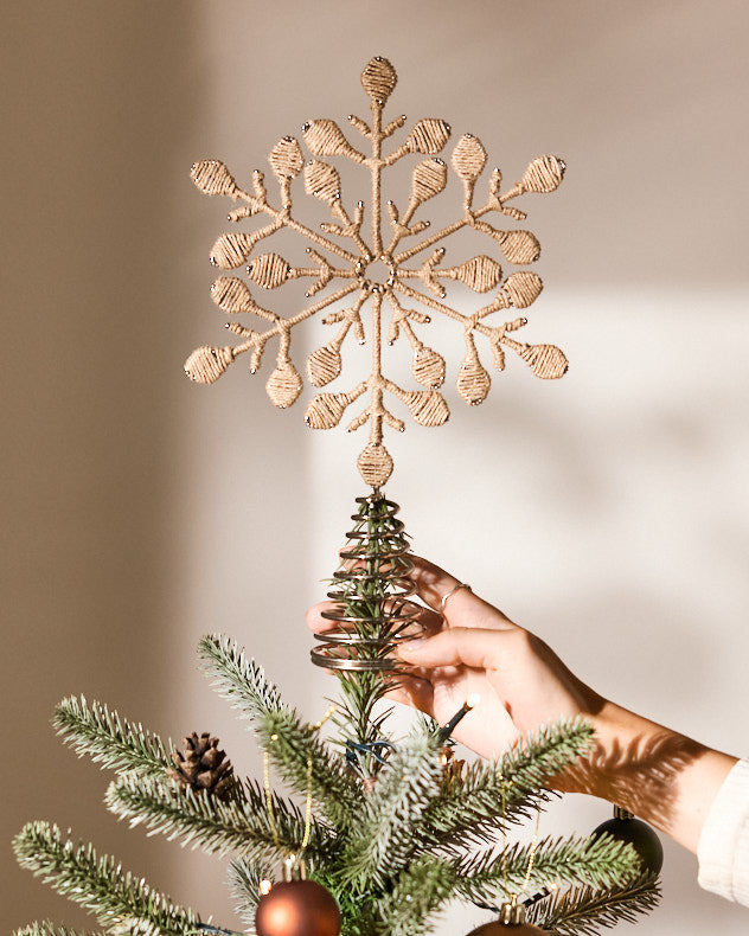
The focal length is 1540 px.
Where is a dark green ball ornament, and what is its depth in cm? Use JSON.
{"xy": [634, 838], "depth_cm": 104.4}
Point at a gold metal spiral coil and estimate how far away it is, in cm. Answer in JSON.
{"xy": [373, 609], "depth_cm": 91.0}
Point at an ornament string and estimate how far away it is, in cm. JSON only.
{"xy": [307, 797], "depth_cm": 80.3}
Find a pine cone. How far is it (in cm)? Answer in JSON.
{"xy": [203, 767], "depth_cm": 83.6}
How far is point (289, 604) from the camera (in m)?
1.398
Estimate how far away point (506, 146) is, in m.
1.362
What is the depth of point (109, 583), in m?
1.356
